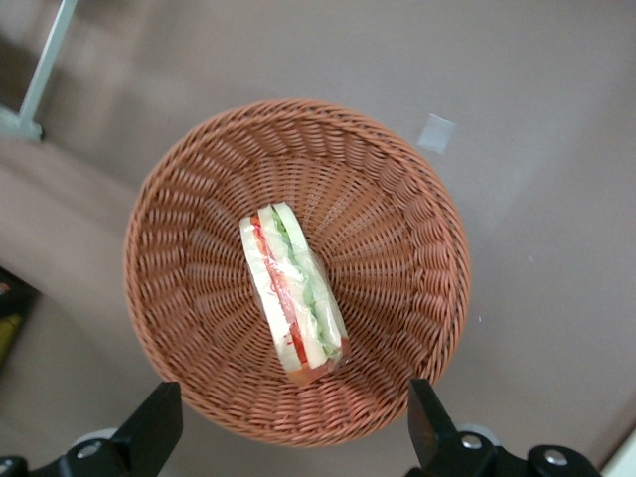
What is the distance between pixel (250, 54) and pixel (55, 290), measured point to point? Measure in centimetres. No need to be exact.
Answer: 32cm
If I'm looking through this camera, how far away is pixel (462, 87)? Measure in centimetres. No need to be exact.
Answer: 34cm
In the actual world, pixel (366, 452) is how far from pixel (344, 190)? Measure in centimetres. No need to be exact.
Answer: 27cm
How much distance separates the camera from pixel (344, 190)? Measure in centimetres. No need to be exact.
Answer: 35cm
From the camera, how far is pixel (366, 452)? Measure in centimetres. No need to be exact.
Answer: 39cm
At what distance from the camera does pixel (304, 194) appear? Measure in centimetres. No need to be exact.
Answer: 35cm
